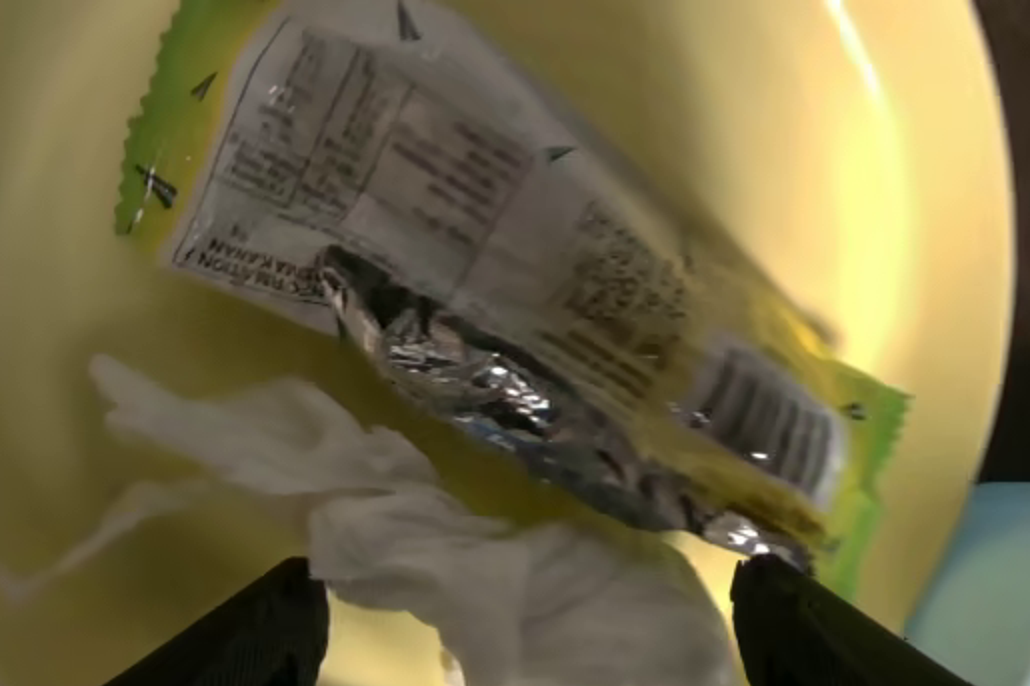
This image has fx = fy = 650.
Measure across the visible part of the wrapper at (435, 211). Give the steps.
Actual size ≈ 12.8 cm
Edges: (160, 54), (881, 465)
Size in pixels = sqrt((881 - 160)^2 + (465 - 54)^2) = 830 px
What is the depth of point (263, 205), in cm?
8.3
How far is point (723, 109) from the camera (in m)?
0.12
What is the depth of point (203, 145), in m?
0.08
